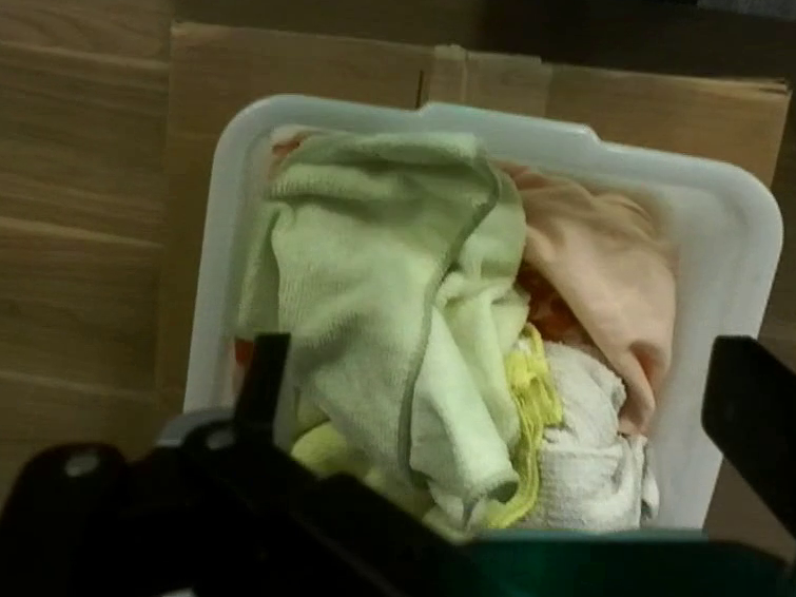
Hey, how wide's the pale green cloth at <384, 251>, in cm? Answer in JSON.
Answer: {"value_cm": 14.3}
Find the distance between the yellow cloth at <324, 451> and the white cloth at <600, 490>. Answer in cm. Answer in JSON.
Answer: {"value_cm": 14.3}
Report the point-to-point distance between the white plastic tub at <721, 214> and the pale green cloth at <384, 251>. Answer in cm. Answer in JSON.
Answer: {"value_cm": 16.5}
